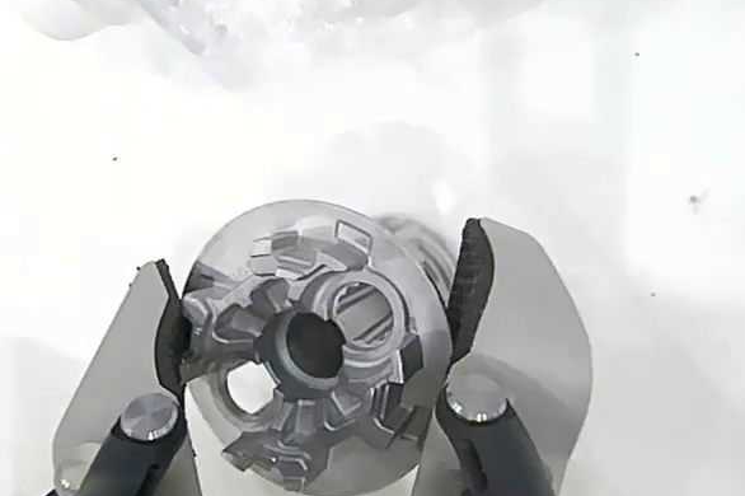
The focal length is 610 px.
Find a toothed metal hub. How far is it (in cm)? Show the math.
Location: (328, 296)
Edge pixels: (311, 492), (320, 203)
Span in pixels = sqrt((320 - 311)^2 + (492 - 203)^2) = 289 px
Physical span: about 5.8 cm
Distance from the camera = focal length * physical span / span in pixels = 610 * 5.8 / 289 = 12.2 cm
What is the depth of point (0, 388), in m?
0.24
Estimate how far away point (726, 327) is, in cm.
13.4
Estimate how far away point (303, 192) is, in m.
0.17
